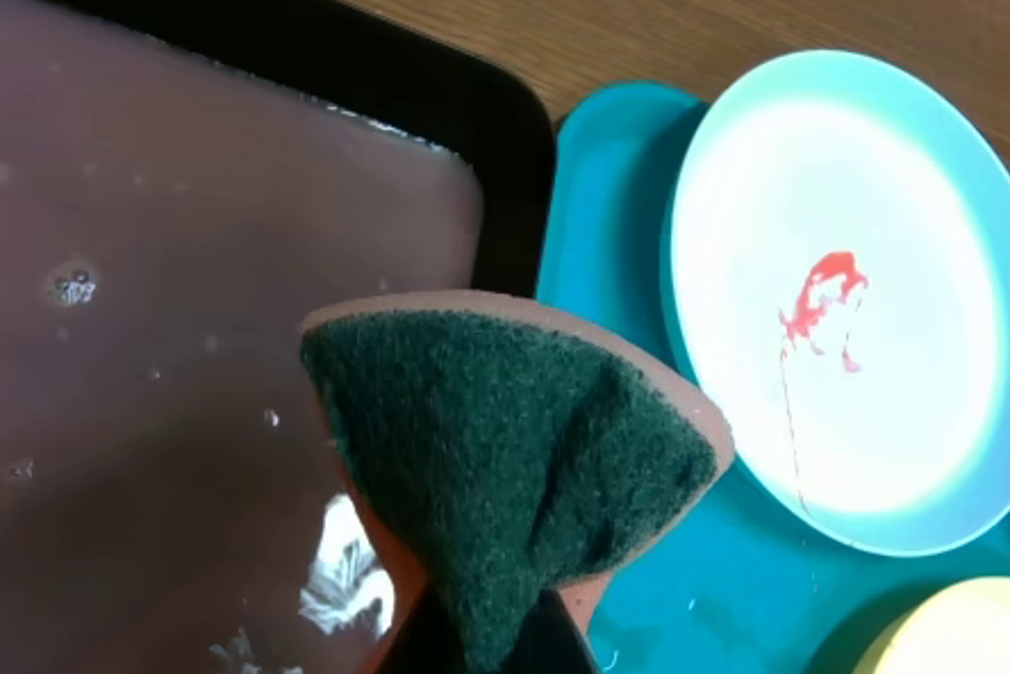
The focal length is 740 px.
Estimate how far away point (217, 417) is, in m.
0.201
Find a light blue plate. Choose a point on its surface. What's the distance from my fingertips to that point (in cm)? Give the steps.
Where the fingertips would meet: pixel (478, 617), depth ≈ 9.5 cm
Light blue plate: pixel (863, 319), depth ≈ 29.1 cm
Ahead = object depth - fingertip depth = 29.1 - 9.5 = 19.6 cm
Right of the fingertips ≈ 15.0 cm
Down from the fingertips ≈ -4.8 cm
Straight-line distance = √(ahead² + right² + down²) = √(19.6² + 15.0² + (-4.8)²) = 25.1 cm
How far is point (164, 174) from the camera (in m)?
0.213
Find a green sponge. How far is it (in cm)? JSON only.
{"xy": [524, 454], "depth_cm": 7.6}
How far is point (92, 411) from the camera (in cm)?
19.0
